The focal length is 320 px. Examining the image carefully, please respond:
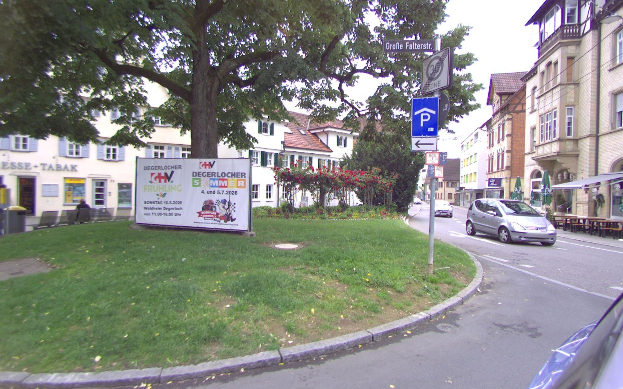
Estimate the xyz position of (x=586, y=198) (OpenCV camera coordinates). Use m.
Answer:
(16.53, 0.46, 19.10)

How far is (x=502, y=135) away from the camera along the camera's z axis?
37.4 meters

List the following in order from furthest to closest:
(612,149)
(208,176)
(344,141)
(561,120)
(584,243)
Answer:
(344,141)
(561,120)
(612,149)
(584,243)
(208,176)

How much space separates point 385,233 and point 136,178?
721 centimetres

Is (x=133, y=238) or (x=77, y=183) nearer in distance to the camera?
(x=133, y=238)

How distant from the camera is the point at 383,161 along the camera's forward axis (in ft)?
78.7

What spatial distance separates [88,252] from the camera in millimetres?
6097

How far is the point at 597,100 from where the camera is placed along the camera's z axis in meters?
18.4

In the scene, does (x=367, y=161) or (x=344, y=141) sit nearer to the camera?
(x=367, y=161)

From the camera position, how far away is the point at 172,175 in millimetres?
8656

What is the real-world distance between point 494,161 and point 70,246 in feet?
146

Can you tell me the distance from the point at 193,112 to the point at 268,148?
17.3 meters

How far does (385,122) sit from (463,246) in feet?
16.9

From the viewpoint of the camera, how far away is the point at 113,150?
2348 cm

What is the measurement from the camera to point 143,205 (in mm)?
8902

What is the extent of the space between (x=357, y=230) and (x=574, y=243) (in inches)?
343

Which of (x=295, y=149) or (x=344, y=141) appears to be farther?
(x=344, y=141)

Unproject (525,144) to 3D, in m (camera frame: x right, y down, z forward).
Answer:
(22.52, -4.56, 33.19)

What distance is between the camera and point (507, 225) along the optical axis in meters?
11.3

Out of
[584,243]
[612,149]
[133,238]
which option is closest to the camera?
[133,238]

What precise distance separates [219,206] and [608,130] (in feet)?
70.1

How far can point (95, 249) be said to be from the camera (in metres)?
6.28

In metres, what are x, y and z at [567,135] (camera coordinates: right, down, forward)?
(15.93, -3.25, 19.73)
